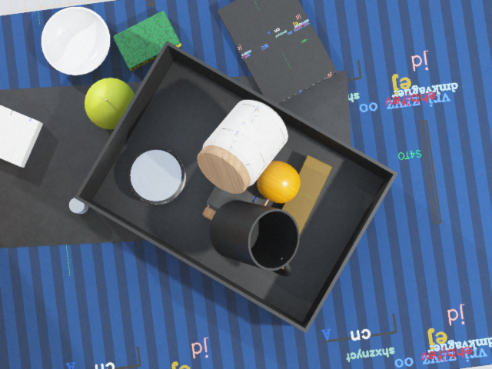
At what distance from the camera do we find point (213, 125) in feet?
5.113

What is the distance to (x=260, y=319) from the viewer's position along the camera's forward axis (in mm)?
1544

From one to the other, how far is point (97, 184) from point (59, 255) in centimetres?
12.9

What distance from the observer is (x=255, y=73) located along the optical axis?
60.81 inches

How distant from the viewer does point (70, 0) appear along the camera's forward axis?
2398 millimetres

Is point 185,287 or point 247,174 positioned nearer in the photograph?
point 247,174

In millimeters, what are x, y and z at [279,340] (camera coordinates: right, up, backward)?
(51, -237, -1542)

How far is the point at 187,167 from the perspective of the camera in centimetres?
155.6

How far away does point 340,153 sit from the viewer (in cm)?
154.0

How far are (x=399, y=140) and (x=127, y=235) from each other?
17.42 inches

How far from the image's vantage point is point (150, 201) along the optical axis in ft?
4.988

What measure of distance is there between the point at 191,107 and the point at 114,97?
0.420 ft

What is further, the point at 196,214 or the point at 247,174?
the point at 196,214

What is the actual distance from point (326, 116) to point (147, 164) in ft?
0.929

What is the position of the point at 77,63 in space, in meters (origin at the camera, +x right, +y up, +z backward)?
(-0.261, 0.187, -1.566)

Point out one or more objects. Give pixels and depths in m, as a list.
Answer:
- mug (265, 237): 1.459 m
- bowl (75, 41): 1.569 m

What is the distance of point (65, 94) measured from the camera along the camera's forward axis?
1568mm
